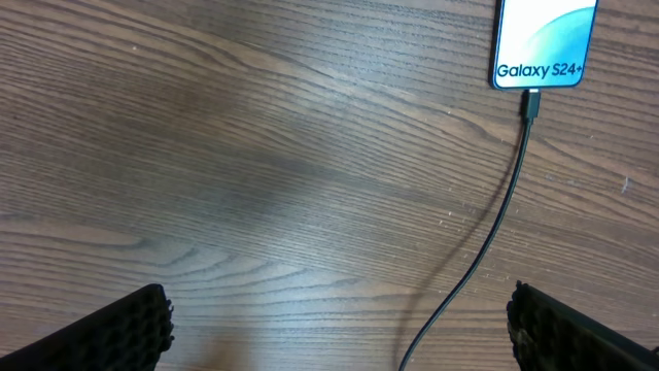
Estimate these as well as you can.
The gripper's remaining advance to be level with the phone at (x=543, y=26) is 20.1 cm.
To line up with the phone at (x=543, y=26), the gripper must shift right.
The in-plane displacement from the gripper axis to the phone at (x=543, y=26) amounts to 15.7 cm to the right and 7.1 cm up.
